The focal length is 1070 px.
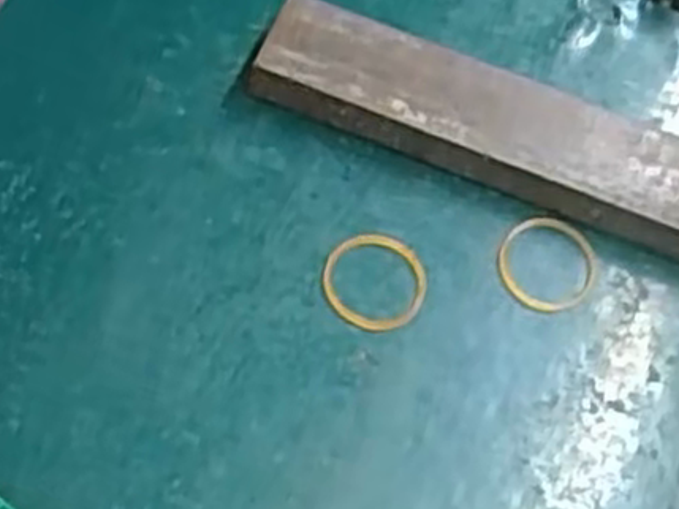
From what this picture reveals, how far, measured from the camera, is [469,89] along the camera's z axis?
1.128ft

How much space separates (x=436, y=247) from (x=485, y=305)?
24 millimetres

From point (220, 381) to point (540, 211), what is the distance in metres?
0.117

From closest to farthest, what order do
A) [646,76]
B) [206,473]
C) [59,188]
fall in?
[206,473] → [59,188] → [646,76]

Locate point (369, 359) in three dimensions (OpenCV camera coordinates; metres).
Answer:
(0.008, 0.031, 0.313)

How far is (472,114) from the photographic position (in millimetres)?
341

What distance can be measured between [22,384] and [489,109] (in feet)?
0.547

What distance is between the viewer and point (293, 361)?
0.309 metres

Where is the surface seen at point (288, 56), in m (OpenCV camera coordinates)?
(-0.016, -0.062, 0.339)

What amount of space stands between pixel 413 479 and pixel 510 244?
84 millimetres

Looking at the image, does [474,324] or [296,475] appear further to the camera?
[474,324]

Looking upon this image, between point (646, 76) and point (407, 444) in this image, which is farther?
point (646, 76)

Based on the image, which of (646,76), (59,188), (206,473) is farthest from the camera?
(646,76)

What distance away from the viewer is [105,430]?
290 mm

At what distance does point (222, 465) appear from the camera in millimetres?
291

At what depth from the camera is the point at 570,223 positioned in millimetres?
345

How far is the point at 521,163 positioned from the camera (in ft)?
1.107

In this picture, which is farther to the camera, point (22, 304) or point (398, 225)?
point (398, 225)

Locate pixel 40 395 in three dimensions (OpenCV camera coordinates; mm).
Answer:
(-83, 40, 291)

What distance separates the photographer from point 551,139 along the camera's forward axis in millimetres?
345

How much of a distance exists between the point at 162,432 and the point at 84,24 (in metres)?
0.146

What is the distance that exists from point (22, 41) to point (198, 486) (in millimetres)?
161

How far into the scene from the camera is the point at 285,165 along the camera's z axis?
1.111ft
